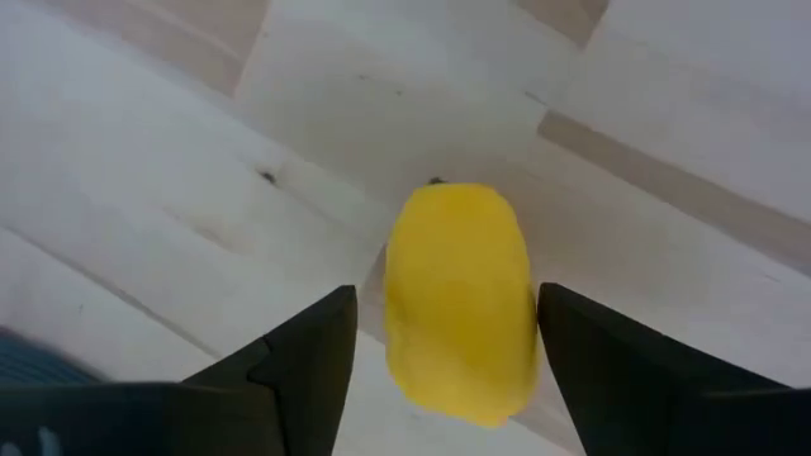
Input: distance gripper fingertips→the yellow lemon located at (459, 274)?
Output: ~0.9 centimeters
